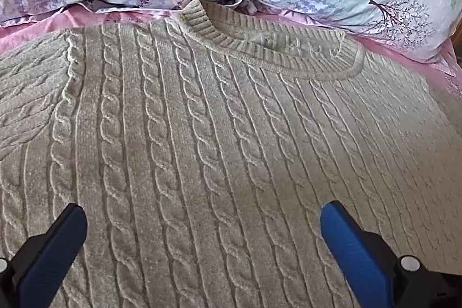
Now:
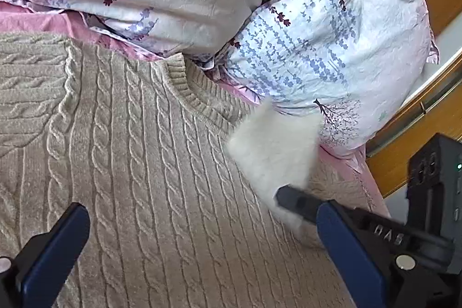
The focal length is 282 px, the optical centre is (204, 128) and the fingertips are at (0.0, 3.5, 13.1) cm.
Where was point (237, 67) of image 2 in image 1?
out of view
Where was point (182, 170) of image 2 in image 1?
[215, 117]
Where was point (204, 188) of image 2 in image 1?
[247, 130]
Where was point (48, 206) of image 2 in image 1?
[52, 190]
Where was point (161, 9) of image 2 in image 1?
out of view
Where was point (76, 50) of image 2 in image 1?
[77, 36]
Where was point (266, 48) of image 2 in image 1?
out of view
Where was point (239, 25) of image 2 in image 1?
out of view
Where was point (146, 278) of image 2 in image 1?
[168, 249]
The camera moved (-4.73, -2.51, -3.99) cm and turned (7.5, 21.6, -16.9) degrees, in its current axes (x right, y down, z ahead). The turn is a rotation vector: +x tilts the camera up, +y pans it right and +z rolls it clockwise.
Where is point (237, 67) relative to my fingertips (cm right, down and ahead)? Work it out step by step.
In image 1: out of view, so can't triangulate
Depth by eye ≈ 35.7 cm
Right of the camera ≈ 4.3 cm
Down from the camera ≈ -7.9 cm
From the fingertips = (right, down, depth) - fingertips = (4.3, -7.9, 35.7) - (0.0, 3.5, 13.1) = (4.3, -11.4, 22.6) cm
Between the fingers? no
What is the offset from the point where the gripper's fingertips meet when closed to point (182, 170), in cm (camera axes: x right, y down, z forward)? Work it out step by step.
In image 1: (215, 117)
Lens distortion: small
Corrected for the turn = (215, 117) rotated by (-7.5, -21.6, 16.9) degrees = (103, 142)
Shift in x = 103 - 182 = -79 px
Pixels from centre = 103 - 204 = -101 px
Depth = (focal length · move right - pixels from centre · move ahead) / shift = (282 · (-4.73) - (-101) · (-3.99)) / (-79) = (-1333.86 - 402.99) / (-79) = -1736.85 / (-79) = 22.0 cm
Right of the camera = (x - centre x) · depth / focal length = (182 - 204) · 22.0 / 282 = -1.7 cm
Down from the camera = (y - centre y) · depth / focal length = (170 - 128) · 22.0 / 282 = 3.3 cm
From the fingertips = (right, down, depth) - fingertips = (-1.7, 3.3, 22.0) - (0.0, 3.5, 13.1) = (-1.7, -0.2, 8.9) cm
Between the fingers? no
